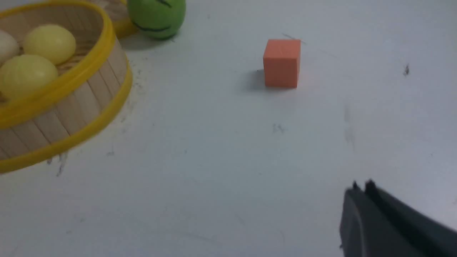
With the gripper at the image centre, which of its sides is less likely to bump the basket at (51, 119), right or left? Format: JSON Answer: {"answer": "right"}
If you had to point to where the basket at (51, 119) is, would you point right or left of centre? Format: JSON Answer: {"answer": "left"}
